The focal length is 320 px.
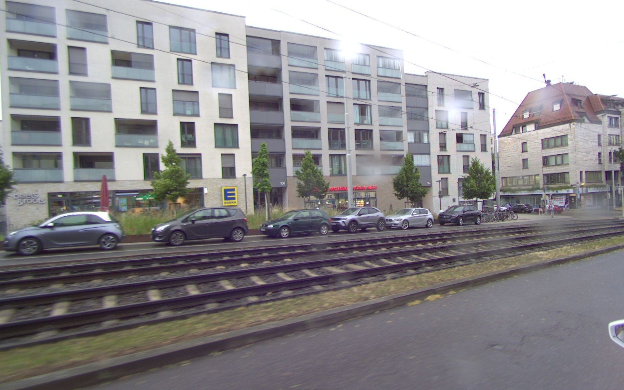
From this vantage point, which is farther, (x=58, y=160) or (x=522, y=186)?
(x=522, y=186)

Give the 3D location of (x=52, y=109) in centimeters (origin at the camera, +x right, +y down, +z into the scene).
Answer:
(-2141, -689, 2615)

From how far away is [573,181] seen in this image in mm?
55178

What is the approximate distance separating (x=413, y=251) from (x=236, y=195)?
24367 mm

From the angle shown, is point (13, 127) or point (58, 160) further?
point (58, 160)

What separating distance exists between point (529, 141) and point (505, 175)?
30.4 ft

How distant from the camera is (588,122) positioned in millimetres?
56986

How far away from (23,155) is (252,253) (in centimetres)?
2853

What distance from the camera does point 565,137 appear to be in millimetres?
55992

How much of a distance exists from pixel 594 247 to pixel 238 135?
2842 cm

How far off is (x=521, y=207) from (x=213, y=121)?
55643mm

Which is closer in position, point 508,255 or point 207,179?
point 508,255

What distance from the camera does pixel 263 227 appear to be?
16548 millimetres

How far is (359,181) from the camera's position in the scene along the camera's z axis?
3736cm

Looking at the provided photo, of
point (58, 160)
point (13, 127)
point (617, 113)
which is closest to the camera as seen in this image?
point (13, 127)

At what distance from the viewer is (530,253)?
28.3 ft

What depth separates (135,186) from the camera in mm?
28456

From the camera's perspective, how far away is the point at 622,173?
54885 mm

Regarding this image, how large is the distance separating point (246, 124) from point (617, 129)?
69327mm

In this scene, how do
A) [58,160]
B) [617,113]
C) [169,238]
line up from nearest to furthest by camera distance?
[169,238] < [58,160] < [617,113]

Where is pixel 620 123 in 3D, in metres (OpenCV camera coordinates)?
(56.95, -13.23, 59.57)

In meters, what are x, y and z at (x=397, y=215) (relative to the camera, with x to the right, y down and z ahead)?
(5.75, 1.19, 22.00)

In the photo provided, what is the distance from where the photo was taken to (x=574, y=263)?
7.83m
